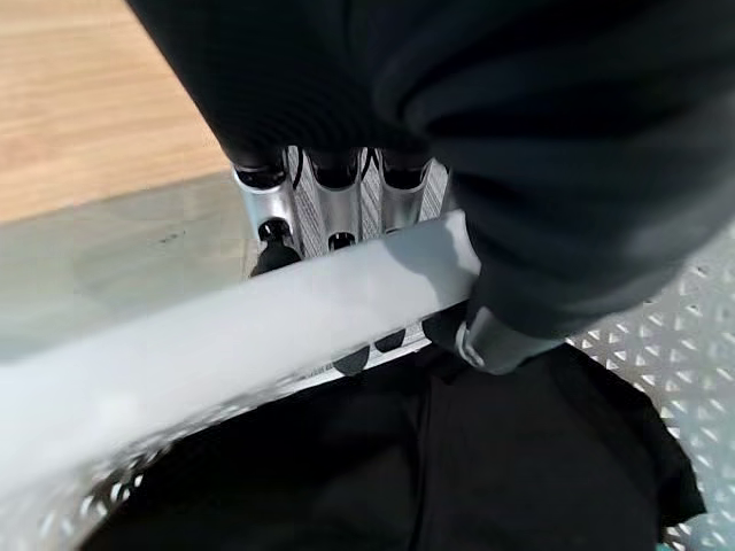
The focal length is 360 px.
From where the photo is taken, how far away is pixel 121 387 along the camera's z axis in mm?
64

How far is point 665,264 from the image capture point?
0.057 m

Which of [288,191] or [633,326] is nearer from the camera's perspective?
[288,191]

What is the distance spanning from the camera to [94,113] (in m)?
0.176

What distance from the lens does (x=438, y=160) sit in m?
0.061

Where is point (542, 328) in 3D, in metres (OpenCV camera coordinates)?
(0.036, 0.007, 0.077)

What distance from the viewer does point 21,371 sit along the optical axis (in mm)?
60

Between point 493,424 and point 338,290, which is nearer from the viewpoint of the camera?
point 338,290

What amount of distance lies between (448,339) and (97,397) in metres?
0.085

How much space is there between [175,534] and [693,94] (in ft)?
0.501

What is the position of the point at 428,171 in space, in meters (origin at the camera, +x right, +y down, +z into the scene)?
(0.019, -0.045, 0.128)

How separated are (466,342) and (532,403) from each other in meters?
0.115

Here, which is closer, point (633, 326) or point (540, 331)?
point (540, 331)

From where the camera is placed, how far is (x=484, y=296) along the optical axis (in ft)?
0.268

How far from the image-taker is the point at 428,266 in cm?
8.4

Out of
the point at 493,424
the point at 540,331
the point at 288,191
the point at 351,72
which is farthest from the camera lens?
the point at 493,424

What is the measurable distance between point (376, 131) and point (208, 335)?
0.052 meters

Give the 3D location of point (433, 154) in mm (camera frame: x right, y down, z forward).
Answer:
(10, -24, 61)

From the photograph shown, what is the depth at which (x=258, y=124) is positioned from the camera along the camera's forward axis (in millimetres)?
71

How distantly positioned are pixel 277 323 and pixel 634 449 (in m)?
0.206

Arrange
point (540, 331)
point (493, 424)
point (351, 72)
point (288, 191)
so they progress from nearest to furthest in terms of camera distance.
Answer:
point (351, 72) → point (540, 331) → point (288, 191) → point (493, 424)

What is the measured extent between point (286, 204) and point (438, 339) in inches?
2.61

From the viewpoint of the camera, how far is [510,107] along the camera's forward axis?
0.145 feet
